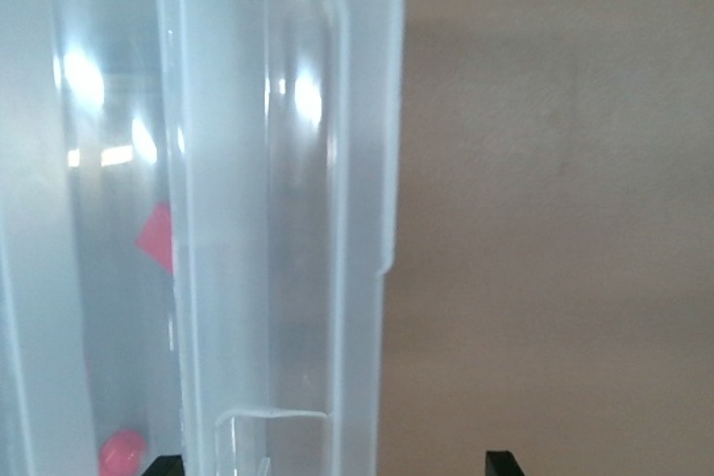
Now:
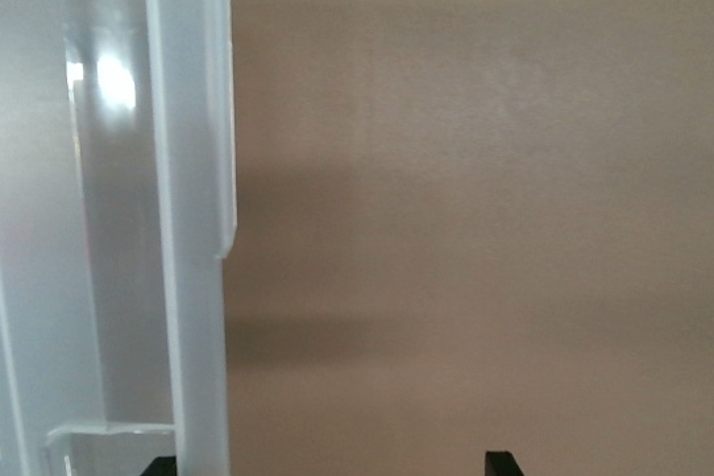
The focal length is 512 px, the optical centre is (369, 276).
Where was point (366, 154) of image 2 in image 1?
[567, 164]
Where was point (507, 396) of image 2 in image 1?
[686, 391]
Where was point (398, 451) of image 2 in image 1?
[577, 444]
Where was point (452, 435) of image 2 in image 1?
[630, 429]
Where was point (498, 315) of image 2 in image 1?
[682, 314]
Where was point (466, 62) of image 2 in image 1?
[667, 76]
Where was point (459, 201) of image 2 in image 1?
[651, 206]
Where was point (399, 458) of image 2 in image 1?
[578, 450]
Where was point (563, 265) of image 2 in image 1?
out of view
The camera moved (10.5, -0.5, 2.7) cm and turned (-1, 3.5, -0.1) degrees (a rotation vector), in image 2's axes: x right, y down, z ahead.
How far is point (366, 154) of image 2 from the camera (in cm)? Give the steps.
Same point in image 1: (567, 164)
Lens distortion: small
Corrected for the turn = (567, 164) rotated by (1, -3.5, 0.1) degrees = (533, 157)
Shift in x = 533 - 366 = 167 px
Pixels from centre = 533 - 369 = 164 px
Depth = (focal length * move right - pixels from centre * move ahead) / shift = (512 * 10.5 - 164 * 2.7) / 167 = (5376 - 442.8) / 167 = 4933.2 / 167 = 29.5 cm
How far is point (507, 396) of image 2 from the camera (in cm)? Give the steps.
Same point in image 1: (686, 391)
Lens distortion: small
Corrected for the turn = (686, 391) rotated by (1, -3.5, 0.1) degrees = (643, 378)
Shift in x = 643 - 507 = 136 px
Pixels from centre = 643 - 369 = 274 px
Depth = (focal length * move right - pixels from centre * move ahead) / shift = (512 * 10.5 - 274 * 2.7) / 136 = (5376 - 739.8) / 136 = 4636.2 / 136 = 34.1 cm
